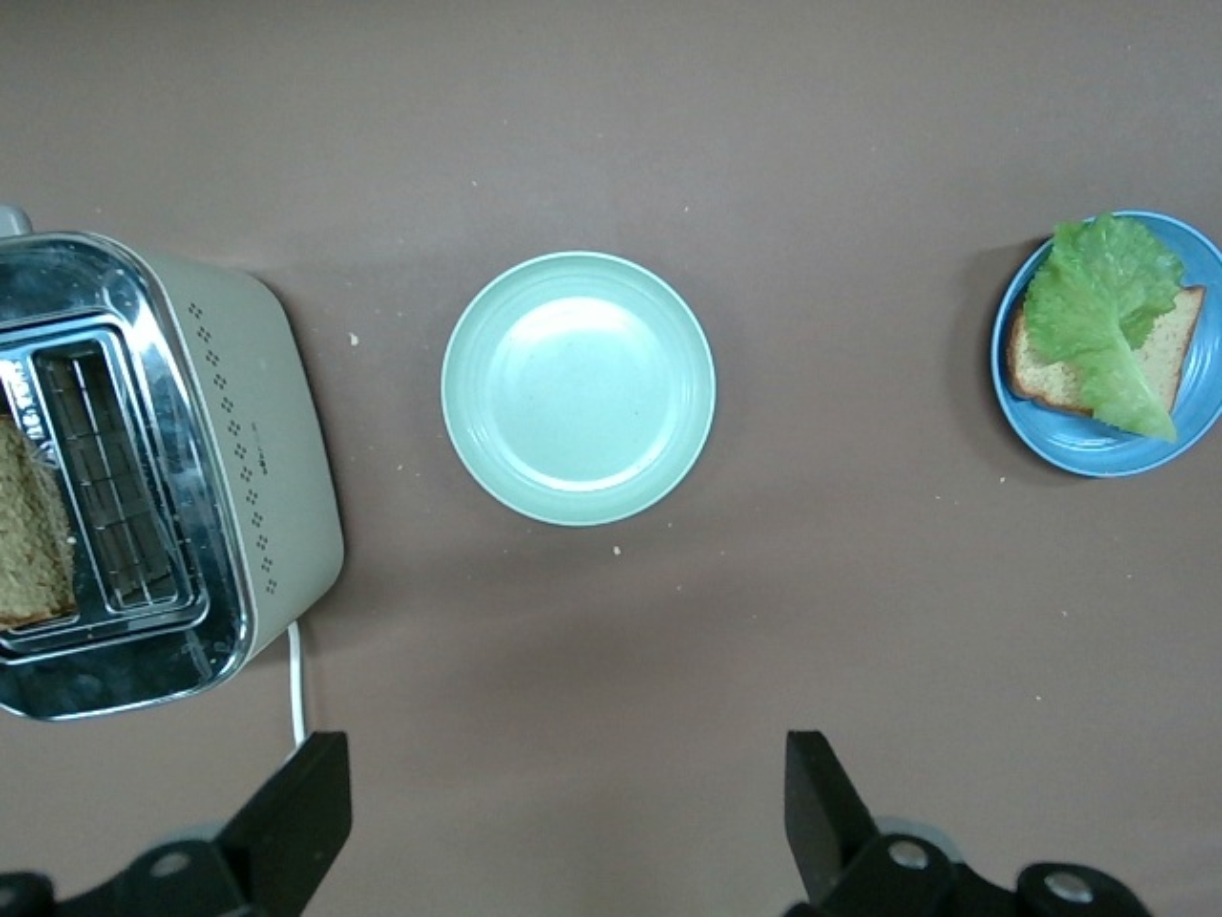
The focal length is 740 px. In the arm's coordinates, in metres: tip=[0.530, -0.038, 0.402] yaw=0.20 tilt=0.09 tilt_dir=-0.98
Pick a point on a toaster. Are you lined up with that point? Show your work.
Toaster: pixel (159, 402)
Where the gripper would land: (585, 460)
Gap right in the picture ≈ -0.212 m
Gap up in the picture ≈ 0.063 m
Picture right, in the arm's axes = (cos(yaw), sin(yaw)) = (cos(0.20), sin(0.20)) = (0.980, 0.199)
Picture up, in the arm's axes = (-sin(yaw), cos(yaw)) = (-0.199, 0.980)
Move = gap right * picture right + gap up * picture up = -0.212 * (0.980, 0.199) + 0.063 * (-0.199, 0.980) = (-0.220, 0.020) m
New position = tip + move = (0.530, -0.038) + (-0.220, 0.020) = (0.310, -0.018) m
Distance to move = sqrt((-0.220)^2 + 0.020^2) = 0.221 m
Lined up (within 0.02 m)? 0.221 >= 0.02, so no
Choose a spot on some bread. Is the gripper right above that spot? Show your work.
Bread: pixel (35, 553)
Where the gripper would land: (585, 460)
Gap right in the picture ≈ -0.282 m
Gap up in the picture ≈ -0.013 m
Picture right, in the arm's axes = (cos(yaw), sin(yaw)) = (cos(0.20), sin(0.20)) = (0.980, 0.199)
Picture up, in the arm's axes = (-sin(yaw), cos(yaw)) = (-0.199, 0.980)
Move = gap right * picture right + gap up * picture up = -0.282 * (0.980, 0.199) + (-0.013) * (-0.199, 0.980) = (-0.274, -0.069) m
New position = tip + move = (0.530, -0.038) + (-0.274, -0.069) = (0.256, -0.107) m
Distance to move = sqrt((-0.274)^2 + (-0.069)^2) = 0.283 m
Lined up (within 0.02 m)? 0.283 >= 0.02, so no
